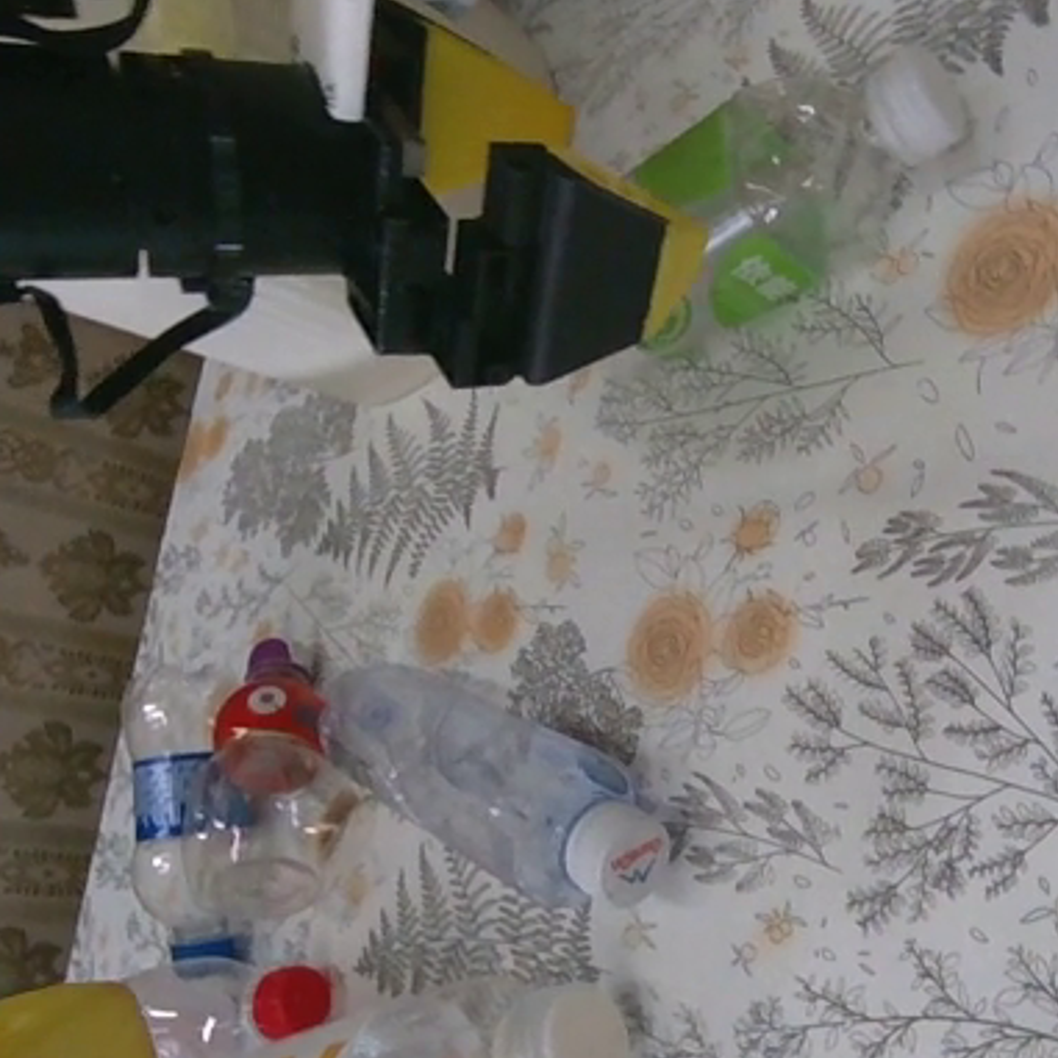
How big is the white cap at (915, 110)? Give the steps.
Real span: about 3.6 cm
Edges: (889, 57), (937, 154)
Apparent span = sqrt((937 - 889)^2 + (154 - 57)^2) = 108 px
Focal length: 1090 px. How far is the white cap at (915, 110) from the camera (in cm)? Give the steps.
Distance = focal length * real span / apparent span = 1090 * 3.6 / 108 = 36.3 cm
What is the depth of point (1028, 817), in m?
0.297
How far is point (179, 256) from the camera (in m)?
0.282
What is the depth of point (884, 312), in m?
0.369
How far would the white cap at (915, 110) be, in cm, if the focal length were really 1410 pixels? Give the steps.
Distance = focal length * real span / apparent span = 1410 * 3.6 / 108 = 47.0 cm
